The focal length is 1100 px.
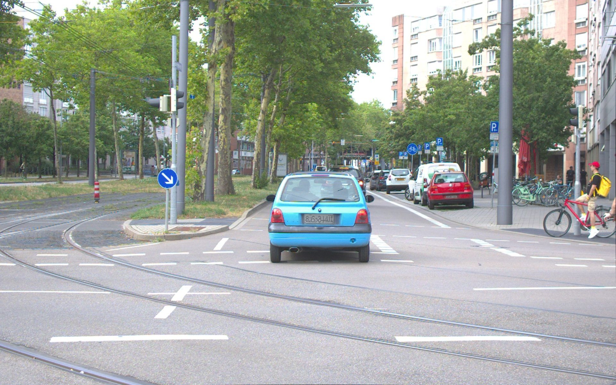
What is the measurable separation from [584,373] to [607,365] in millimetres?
481

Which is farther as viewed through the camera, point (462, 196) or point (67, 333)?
point (462, 196)

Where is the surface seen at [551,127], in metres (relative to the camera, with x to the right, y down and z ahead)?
(12.36, -3.07, 55.23)

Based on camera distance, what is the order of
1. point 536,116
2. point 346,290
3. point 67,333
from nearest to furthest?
point 67,333, point 346,290, point 536,116

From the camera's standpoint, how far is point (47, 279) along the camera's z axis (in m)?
15.1

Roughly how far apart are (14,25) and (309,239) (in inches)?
1522

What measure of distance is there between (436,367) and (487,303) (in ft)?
14.1

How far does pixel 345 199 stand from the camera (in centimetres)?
1715

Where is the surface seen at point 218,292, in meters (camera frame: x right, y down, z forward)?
(-1.11, 1.31, 13.93)

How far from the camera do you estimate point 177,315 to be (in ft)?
38.1

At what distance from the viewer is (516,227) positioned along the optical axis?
1207 inches

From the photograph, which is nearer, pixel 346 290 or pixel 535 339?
pixel 535 339

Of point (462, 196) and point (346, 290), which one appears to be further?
point (462, 196)

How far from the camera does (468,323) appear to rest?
1121 centimetres

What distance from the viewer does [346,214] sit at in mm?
16210

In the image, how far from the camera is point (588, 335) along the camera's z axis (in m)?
10.5

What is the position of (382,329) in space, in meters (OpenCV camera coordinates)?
(0.76, 1.38, 10.87)

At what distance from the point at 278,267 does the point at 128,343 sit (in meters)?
7.06

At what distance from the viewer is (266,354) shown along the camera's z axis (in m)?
9.13

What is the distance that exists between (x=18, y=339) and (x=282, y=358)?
8.34 ft

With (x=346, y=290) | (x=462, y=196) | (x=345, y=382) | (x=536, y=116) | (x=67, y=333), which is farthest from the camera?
(x=536, y=116)

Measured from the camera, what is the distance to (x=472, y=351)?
954 centimetres

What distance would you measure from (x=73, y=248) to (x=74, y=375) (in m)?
12.6
